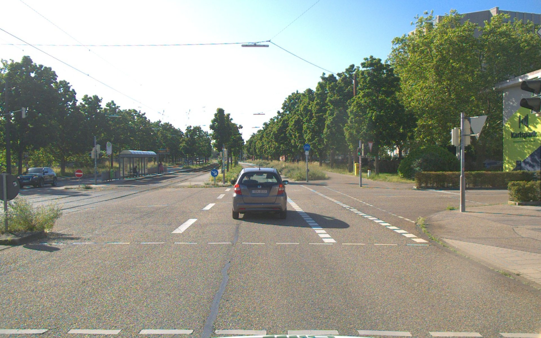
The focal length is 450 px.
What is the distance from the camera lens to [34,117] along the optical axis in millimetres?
53542

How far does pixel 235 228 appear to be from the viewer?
38.6 ft

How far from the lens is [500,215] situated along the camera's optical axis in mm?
14356

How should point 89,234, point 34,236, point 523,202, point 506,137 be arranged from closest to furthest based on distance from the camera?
point 34,236 < point 89,234 < point 523,202 < point 506,137

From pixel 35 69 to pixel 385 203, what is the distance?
5200 centimetres

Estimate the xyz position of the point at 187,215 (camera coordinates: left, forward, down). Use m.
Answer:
(2.89, 15.02, 1.55)

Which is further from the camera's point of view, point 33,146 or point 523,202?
point 33,146

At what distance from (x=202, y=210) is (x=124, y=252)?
828cm

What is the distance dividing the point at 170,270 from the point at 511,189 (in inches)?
663

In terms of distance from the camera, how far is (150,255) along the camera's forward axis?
27.3 ft

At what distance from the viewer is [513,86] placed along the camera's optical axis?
3986 centimetres

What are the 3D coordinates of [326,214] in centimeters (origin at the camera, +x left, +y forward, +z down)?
(-173, 1540, 156)

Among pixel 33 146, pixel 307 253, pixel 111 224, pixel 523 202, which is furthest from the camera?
pixel 33 146

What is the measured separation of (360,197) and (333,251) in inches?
592

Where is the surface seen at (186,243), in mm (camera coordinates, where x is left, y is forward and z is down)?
(1855, 9533, 1543)

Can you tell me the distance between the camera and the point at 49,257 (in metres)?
8.15

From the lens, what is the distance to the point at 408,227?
1214 centimetres

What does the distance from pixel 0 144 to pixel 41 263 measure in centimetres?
5360

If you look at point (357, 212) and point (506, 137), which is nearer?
point (357, 212)

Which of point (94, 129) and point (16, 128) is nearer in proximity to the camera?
point (16, 128)

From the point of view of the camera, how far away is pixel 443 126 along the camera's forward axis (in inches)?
1965

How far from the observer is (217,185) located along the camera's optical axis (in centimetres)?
3491

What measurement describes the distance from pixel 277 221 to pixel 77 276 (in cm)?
753
